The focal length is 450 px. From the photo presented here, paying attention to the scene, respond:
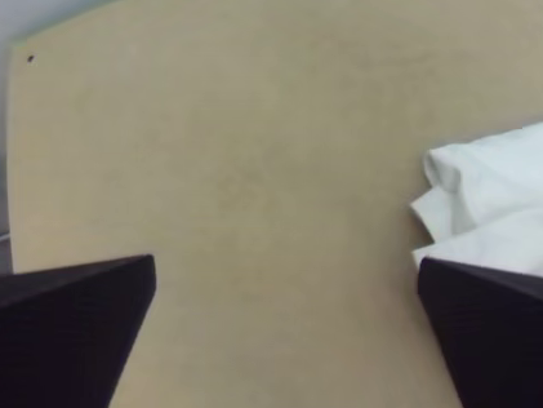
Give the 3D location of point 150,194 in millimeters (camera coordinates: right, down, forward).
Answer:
(-80, -5, 285)

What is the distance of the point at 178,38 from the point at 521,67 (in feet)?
0.864

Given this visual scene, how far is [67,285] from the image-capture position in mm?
70

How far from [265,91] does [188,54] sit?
2.70 inches

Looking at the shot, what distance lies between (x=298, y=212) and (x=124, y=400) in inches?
6.36

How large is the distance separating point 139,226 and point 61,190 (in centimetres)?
7.1

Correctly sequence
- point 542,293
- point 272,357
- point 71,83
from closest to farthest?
point 542,293
point 272,357
point 71,83

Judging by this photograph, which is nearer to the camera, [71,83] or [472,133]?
[472,133]

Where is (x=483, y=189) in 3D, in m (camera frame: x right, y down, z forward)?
(0.117, -0.006, 0.228)

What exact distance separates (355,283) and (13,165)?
0.266m

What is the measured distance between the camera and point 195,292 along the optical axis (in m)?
0.263

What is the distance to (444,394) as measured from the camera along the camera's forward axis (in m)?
0.228

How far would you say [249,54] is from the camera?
30.8 centimetres

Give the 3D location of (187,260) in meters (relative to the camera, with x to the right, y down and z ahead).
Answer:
(-0.051, 0.035, 0.270)

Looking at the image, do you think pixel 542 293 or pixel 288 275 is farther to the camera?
pixel 288 275

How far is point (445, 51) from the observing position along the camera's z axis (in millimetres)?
293

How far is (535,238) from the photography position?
20.1 centimetres

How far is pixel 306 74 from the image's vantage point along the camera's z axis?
0.298 m

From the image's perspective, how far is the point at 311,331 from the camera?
249 millimetres

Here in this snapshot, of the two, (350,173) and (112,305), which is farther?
(350,173)

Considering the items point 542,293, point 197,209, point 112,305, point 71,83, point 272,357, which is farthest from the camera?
point 71,83

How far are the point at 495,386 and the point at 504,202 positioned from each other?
0.588 ft

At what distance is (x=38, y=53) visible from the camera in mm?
337
